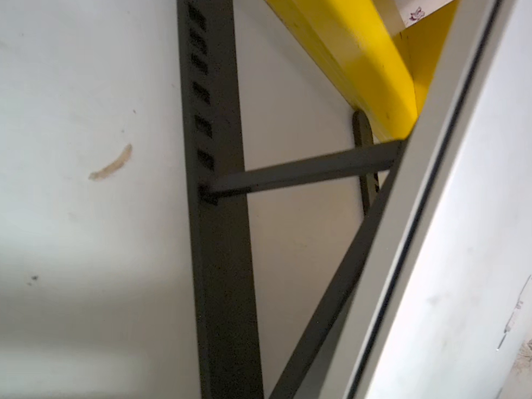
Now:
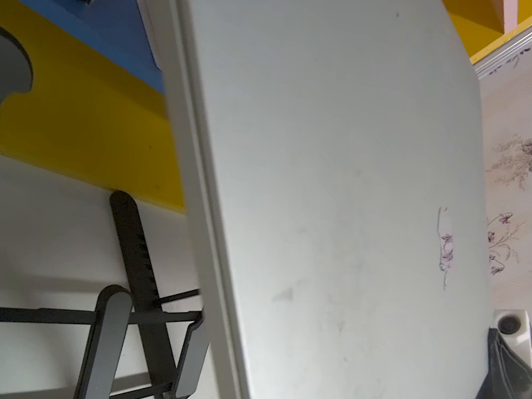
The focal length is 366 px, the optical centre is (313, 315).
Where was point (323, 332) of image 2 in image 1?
moved
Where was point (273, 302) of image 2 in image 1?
moved
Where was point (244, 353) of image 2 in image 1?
moved
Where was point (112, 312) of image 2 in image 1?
hidden
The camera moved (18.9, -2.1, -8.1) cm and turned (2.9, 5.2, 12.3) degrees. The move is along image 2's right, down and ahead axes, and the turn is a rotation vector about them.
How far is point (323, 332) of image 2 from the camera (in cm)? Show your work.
Match in image 1: it moved, so can't triangulate
Estimated depth ≈ 8.2 cm
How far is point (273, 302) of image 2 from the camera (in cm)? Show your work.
Match in image 1: it moved, so can't triangulate
Estimated depth ≈ 6.8 cm
